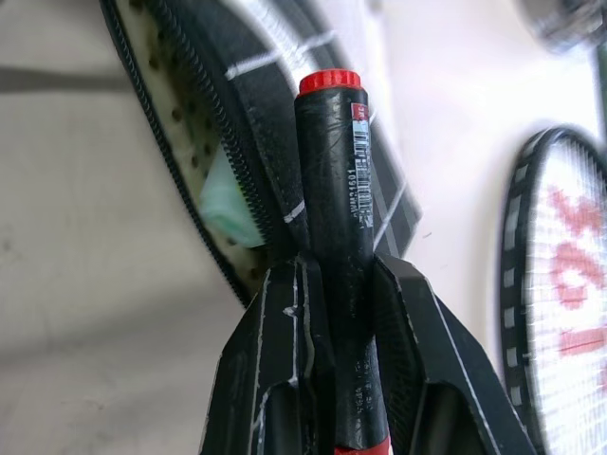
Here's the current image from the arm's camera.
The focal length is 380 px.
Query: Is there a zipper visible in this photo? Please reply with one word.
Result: Yes
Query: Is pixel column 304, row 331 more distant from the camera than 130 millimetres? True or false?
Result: false
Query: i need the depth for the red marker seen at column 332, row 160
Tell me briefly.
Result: 90 millimetres.
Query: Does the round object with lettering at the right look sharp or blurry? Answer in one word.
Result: Blurry
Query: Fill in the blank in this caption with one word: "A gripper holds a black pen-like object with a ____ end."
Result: Red
